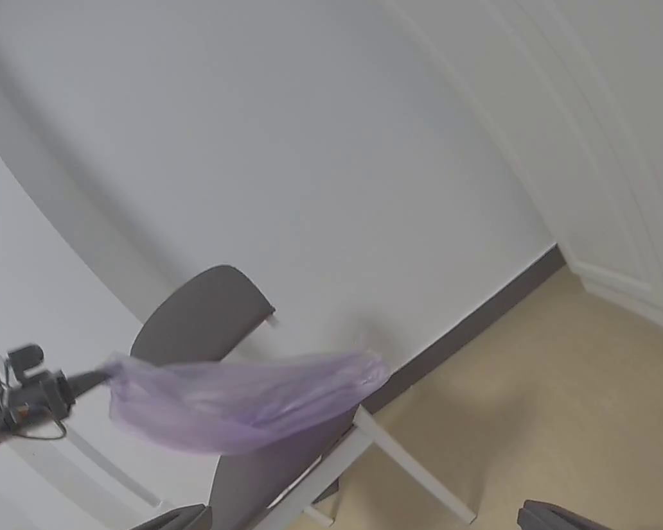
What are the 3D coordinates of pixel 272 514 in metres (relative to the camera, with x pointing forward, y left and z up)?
(0.439, 0.106, -0.397)

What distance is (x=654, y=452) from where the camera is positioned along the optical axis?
375mm

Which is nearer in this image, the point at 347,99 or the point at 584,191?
the point at 584,191

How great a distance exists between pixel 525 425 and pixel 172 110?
4.581 ft

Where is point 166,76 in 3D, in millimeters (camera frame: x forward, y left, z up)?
(1022, 547, 645)

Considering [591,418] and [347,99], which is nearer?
[591,418]

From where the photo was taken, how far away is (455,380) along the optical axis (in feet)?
3.342

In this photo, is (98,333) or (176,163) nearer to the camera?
(98,333)

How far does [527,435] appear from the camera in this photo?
636 mm

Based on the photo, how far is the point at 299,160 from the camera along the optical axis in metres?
1.060

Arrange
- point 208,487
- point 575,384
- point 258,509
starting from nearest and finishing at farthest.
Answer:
point 258,509 < point 575,384 < point 208,487

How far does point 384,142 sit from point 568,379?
86.4 centimetres

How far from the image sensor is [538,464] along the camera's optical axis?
54.9 cm

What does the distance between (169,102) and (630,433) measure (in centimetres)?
153.2

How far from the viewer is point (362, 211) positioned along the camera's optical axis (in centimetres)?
107.7

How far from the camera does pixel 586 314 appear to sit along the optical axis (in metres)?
0.809

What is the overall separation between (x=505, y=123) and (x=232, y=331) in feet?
2.735

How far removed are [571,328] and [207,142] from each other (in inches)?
49.30

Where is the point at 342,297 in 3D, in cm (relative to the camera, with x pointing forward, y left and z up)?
(112.4, -3.5, -10.8)

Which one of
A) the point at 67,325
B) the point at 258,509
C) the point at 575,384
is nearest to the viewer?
the point at 258,509

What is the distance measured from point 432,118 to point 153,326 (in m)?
1.000

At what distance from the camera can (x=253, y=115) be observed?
3.414 ft

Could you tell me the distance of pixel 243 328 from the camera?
80.8 centimetres
